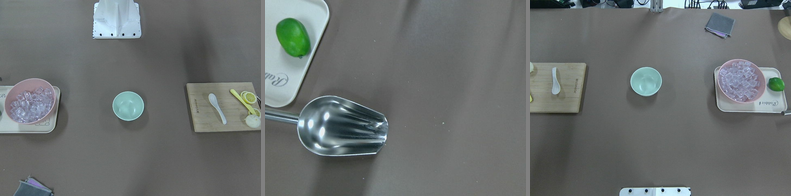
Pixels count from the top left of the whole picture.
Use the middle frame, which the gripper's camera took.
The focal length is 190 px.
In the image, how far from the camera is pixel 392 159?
0.346 meters

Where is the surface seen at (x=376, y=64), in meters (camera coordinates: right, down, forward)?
(-0.036, -0.062, 0.360)

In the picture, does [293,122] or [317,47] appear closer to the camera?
[293,122]

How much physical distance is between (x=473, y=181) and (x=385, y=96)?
224mm

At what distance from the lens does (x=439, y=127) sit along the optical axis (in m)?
0.351

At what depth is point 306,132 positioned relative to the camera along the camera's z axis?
0.310 meters

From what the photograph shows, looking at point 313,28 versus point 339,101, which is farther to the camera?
point 313,28

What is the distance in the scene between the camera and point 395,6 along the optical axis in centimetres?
37.0

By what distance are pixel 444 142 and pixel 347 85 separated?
0.689 feet

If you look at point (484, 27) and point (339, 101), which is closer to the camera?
point (339, 101)

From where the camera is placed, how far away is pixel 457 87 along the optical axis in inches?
14.09

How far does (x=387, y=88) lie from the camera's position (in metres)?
0.357

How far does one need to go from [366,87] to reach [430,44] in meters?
0.148

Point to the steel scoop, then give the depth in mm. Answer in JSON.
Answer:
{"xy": [342, 126], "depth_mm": 334}

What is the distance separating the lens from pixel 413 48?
14.30 inches

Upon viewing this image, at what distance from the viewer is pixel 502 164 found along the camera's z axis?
1.137 ft

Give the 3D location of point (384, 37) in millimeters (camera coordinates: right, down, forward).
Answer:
(-23, -116, 365)

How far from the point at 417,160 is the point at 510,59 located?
26.3 centimetres
